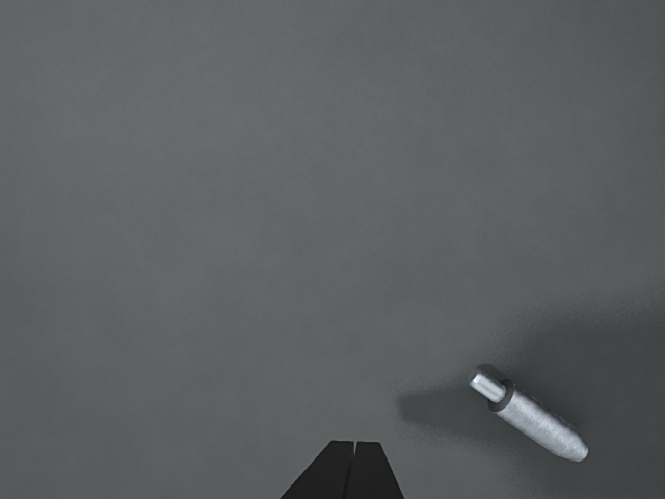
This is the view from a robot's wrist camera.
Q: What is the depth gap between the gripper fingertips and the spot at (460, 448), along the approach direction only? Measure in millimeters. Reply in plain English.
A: The fingertips would draw even with the spot at (460, 448) after a forward move of 32 millimeters.
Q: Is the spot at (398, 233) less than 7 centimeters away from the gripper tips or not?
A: yes
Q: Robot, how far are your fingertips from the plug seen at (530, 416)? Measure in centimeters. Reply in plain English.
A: The Euclidean distance from the gripper fingertips to the plug seen at (530, 416) is 5 centimeters.
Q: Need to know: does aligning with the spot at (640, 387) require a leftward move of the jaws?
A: no
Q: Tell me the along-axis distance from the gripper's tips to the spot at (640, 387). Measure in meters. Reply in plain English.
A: Counting only the direction the gripper points, the spot at (640, 387) is ahead of the jaw tips by 0.03 meters.
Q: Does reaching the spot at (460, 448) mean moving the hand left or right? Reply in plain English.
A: The lateral correction needed for the spot at (460, 448) is to the right.
